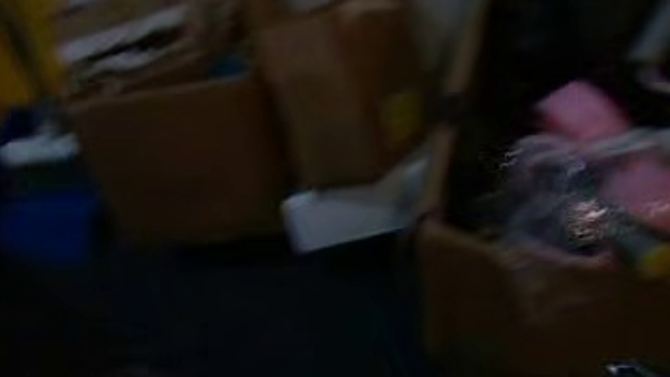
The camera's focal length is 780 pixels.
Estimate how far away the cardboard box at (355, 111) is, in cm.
93.9
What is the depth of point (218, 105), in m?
0.964
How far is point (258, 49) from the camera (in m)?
0.950
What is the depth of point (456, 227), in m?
0.704
